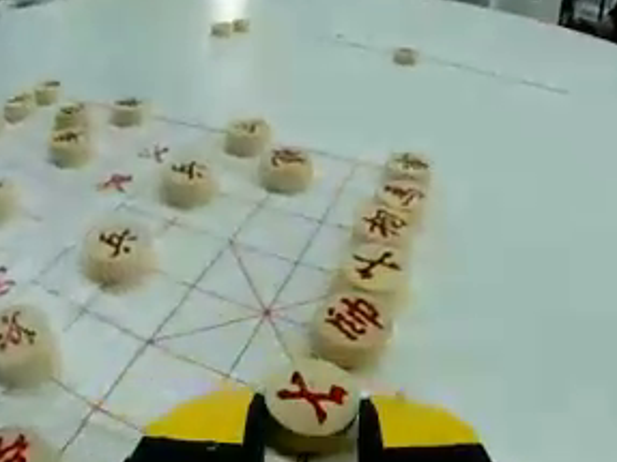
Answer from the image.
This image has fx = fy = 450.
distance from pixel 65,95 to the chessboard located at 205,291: 10 inches.
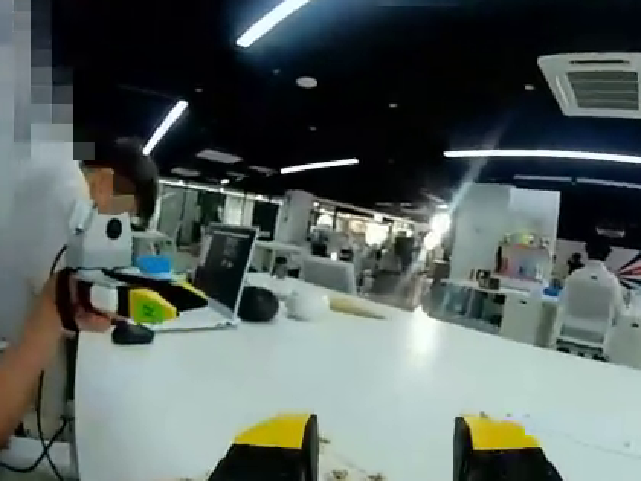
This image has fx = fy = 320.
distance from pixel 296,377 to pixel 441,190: 200 inches.
